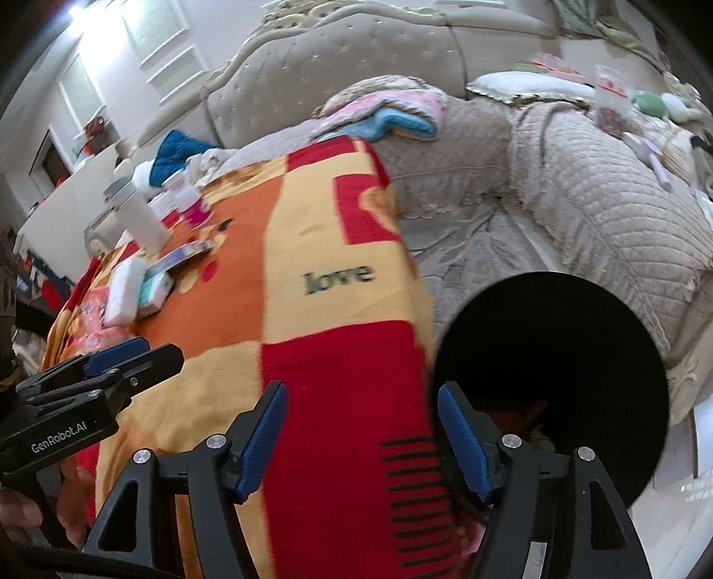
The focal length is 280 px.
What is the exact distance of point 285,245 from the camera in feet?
0.863

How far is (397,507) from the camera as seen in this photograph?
0.114 m

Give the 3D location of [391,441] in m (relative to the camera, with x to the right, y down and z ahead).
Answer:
(0.018, 0.068, 0.138)

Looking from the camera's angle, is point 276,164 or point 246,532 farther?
point 276,164

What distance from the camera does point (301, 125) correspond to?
111.2cm

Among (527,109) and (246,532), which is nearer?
(246,532)

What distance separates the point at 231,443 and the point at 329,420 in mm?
83

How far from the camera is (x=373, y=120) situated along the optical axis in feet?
2.474

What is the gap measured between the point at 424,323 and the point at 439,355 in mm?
46

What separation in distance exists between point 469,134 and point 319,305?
37.72 inches

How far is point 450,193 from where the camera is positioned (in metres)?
0.964

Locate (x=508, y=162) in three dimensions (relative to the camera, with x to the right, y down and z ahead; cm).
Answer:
(57.0, -58.9, 81.5)

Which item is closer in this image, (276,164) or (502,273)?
(276,164)

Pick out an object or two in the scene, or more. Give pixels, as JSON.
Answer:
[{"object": "bin", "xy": [553, 379]}]

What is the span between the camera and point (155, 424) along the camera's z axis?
18.0 centimetres

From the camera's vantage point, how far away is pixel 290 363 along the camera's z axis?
0.179 metres

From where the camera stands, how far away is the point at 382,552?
0.325ft

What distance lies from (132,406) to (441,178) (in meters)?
1.090
